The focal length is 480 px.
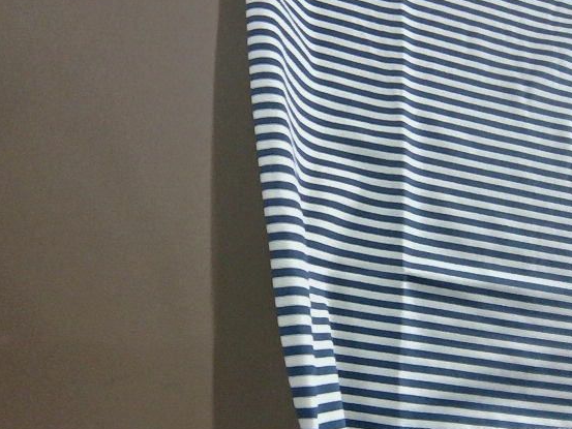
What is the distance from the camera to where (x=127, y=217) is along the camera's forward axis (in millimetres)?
191

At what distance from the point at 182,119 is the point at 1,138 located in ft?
0.229

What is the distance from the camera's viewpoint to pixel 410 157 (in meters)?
0.222

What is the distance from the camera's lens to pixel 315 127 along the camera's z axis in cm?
21.4

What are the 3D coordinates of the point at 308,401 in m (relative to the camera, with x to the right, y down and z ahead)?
(0.007, 0.062, 0.157)

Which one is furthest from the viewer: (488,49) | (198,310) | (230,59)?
(488,49)

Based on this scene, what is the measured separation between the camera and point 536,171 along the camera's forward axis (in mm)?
237

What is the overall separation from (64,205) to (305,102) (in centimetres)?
10.9

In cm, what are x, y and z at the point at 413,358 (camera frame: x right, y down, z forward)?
(5.5, 6.2, 20.6)

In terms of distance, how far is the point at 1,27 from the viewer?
0.193 meters

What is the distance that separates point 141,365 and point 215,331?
31mm

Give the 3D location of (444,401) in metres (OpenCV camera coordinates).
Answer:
(0.068, 0.080, 0.206)

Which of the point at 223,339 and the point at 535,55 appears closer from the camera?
the point at 223,339

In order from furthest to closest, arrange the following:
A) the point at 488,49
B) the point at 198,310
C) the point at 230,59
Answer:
the point at 488,49, the point at 230,59, the point at 198,310

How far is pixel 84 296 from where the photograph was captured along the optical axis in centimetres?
18.2

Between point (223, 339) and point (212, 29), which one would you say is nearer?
point (223, 339)

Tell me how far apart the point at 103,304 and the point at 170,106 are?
0.085 m

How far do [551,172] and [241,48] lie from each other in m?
0.161

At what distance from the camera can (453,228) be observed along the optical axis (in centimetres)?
22.1

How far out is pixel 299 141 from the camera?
21.1cm

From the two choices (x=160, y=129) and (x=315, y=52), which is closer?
(x=160, y=129)

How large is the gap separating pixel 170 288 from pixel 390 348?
9.6 centimetres

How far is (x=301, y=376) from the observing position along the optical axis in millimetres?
159
